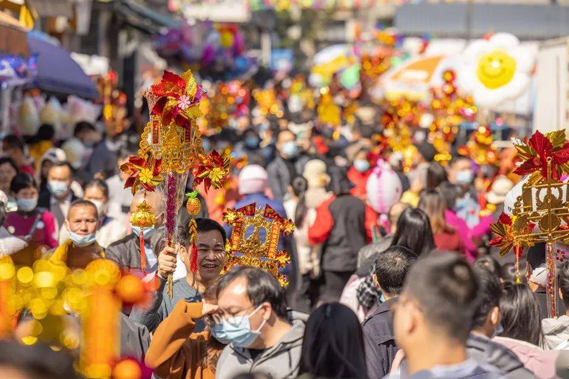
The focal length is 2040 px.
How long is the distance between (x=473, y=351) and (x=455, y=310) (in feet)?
3.86

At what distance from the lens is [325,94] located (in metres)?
41.2

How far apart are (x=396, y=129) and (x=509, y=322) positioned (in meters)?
18.2

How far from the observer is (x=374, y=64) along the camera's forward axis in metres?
43.9

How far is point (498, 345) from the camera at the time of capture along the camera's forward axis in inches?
296

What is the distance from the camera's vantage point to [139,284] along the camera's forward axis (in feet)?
22.8

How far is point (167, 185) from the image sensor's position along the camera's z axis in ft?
36.6

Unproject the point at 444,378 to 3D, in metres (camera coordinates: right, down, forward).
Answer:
(0.48, 0.57, 6.19)

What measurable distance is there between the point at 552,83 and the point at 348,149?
7973mm

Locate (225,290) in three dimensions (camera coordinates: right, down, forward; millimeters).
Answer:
(-241, 409, 8281)

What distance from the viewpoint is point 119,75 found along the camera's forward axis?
47.8 meters

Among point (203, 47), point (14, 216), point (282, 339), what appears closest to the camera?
point (282, 339)

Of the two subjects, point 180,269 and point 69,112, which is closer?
point 180,269

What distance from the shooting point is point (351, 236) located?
18753mm

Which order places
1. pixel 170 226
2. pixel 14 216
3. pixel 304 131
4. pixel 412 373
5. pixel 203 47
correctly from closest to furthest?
pixel 412 373, pixel 170 226, pixel 14 216, pixel 304 131, pixel 203 47

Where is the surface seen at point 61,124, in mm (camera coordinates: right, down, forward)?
(-3441, -1011, 31596)

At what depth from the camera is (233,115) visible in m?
46.2

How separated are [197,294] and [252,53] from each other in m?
53.1

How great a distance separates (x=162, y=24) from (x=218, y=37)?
5.66 ft

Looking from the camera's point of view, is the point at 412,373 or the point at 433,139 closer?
the point at 412,373

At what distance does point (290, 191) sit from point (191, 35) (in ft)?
69.4

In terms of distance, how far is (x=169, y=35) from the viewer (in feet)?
140

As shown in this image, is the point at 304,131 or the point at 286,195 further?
the point at 304,131
